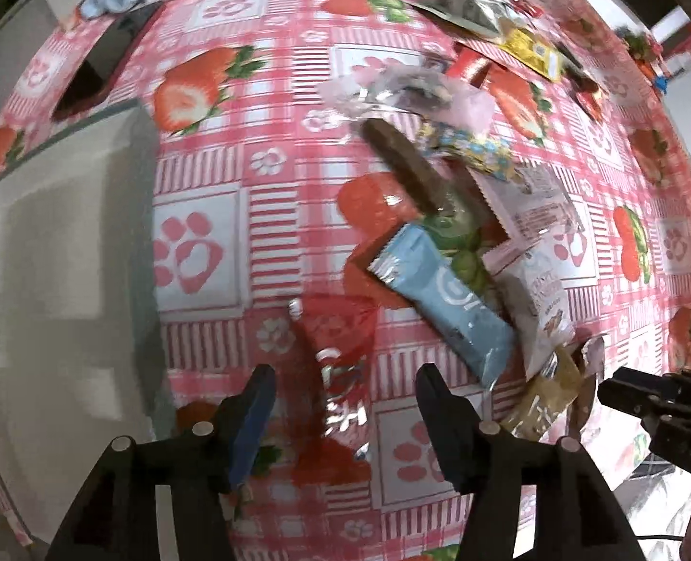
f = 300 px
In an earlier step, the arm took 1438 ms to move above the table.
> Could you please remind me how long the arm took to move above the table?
The arm took 1438 ms to move above the table.
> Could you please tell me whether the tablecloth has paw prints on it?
Yes, the tablecloth has paw prints on it.
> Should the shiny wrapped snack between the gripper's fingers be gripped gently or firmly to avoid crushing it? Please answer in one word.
Gently
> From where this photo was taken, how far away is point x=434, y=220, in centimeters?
16.6
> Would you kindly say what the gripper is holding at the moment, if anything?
The gripper doesn't appear to be holding anything, as its fingers are open.
